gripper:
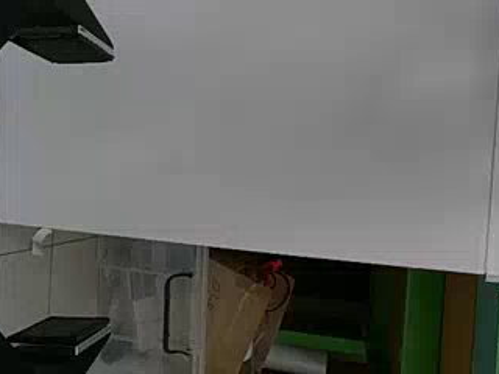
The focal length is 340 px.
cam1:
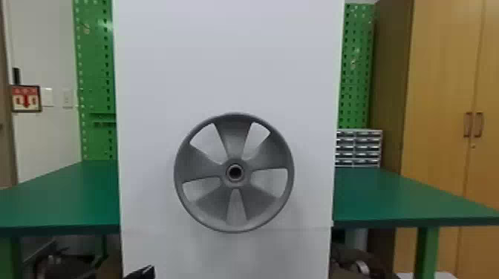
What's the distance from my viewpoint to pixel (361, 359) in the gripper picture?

roughly 126.6 cm

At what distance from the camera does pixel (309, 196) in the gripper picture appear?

roughly 46.1 cm

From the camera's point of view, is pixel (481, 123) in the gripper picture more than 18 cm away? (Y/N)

Y

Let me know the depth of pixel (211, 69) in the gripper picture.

roughly 50.9 cm

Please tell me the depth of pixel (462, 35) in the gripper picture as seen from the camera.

roughly 41.0 cm

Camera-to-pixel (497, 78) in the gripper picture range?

roughly 39.9 cm

